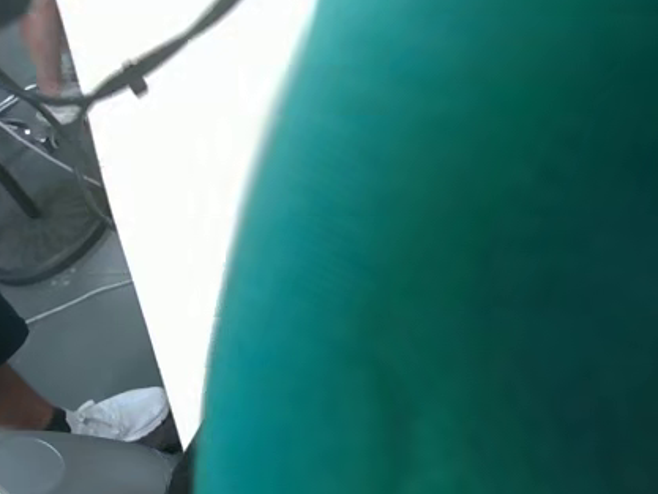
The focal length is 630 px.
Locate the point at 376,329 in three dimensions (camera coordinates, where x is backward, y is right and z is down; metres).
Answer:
(-0.081, 0.006, 0.011)

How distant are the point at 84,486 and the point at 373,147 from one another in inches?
16.15

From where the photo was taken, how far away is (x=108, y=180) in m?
0.432

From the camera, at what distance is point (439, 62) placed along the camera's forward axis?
9.0 centimetres

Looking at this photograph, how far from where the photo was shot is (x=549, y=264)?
0.082 m

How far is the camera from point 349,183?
82 mm

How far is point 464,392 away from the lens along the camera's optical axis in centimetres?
8.0

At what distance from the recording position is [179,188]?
40.8 cm

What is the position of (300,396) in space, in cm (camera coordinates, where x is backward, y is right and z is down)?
(-7.7, -0.4, 1.9)

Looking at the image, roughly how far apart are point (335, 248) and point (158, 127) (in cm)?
41.6

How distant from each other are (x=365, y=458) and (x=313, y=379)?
0.038 feet

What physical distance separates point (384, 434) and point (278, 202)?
0.107 feet

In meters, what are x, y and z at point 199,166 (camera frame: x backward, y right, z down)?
(-0.422, -0.088, -0.054)

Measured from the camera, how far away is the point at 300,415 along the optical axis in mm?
76

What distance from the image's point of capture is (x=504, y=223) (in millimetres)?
84

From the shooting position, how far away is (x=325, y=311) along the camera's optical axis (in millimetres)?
80

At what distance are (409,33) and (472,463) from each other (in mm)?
59
